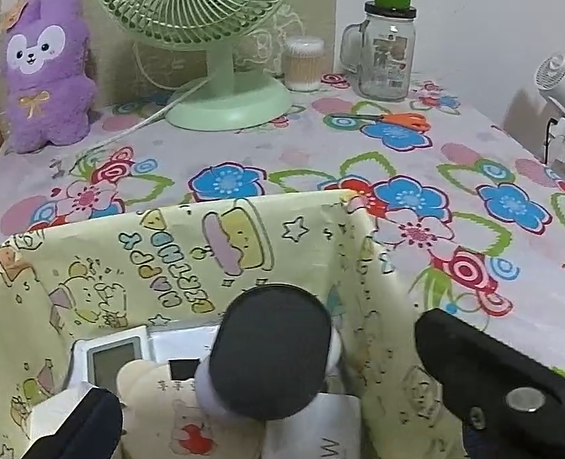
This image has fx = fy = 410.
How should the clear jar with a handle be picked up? Grip it firmly by its handle or around its body and keep it upright, since it may be glass and could break if dropped.
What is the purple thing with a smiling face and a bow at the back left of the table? It is a plush toy that looks like a bunny.
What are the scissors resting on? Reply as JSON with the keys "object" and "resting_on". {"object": "scissors", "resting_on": "floral tablecloth"}
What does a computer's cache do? It keeps copies of often-used data somewhere quick to reach so the computer can get it faster.
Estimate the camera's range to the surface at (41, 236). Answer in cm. From the viewpoint of this photo, the surface at (41, 236) is 19.3 cm away.
